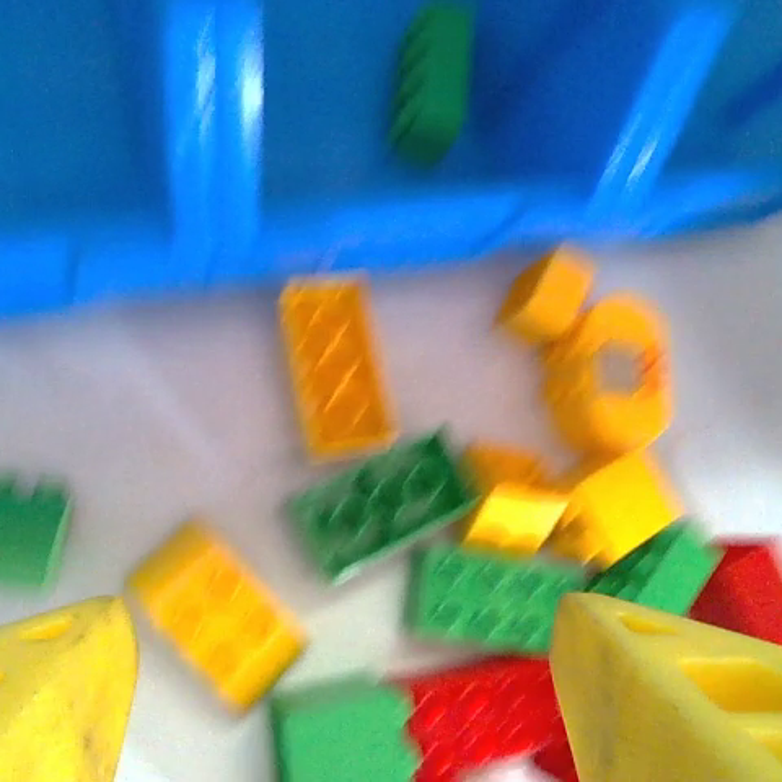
If the camera were rotated 180 degrees about its viewing axis, would the green brick at (489, 601) appear to the left of the gripper?
1) no
2) yes
Answer:
2
Would turning the camera right swing it toward or away from the yellow brick at (199, 595)?
1) toward
2) away from
Answer:
2
If the image's left-right axis were kept as is, which side of the yellow brick at (199, 595) would the green brick at (489, 601) be on: right or left?
1) right
2) left
Answer:
1
